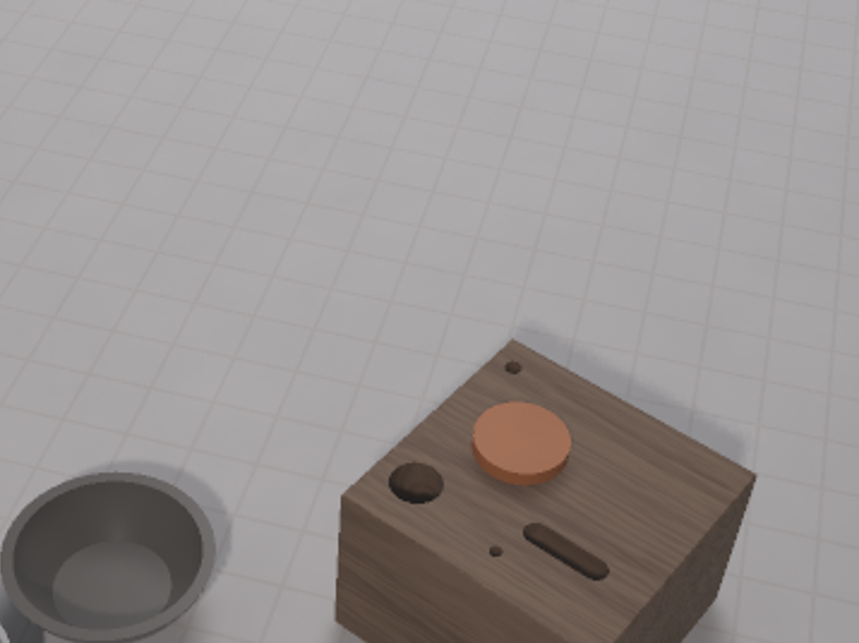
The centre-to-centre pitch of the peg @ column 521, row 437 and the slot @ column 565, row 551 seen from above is 1.9 inches.
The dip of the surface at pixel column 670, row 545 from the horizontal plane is 0°.
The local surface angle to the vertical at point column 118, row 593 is 90°.
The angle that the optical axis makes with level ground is 43°.
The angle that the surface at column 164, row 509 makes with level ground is 62°.
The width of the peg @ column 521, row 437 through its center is 1.4 inches.
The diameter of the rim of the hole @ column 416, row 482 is 0.8 inches.
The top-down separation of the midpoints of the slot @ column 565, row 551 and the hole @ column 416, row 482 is 2.3 inches.
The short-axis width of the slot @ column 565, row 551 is 0.4 inches.
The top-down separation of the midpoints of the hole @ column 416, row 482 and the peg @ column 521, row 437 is 1.7 inches.
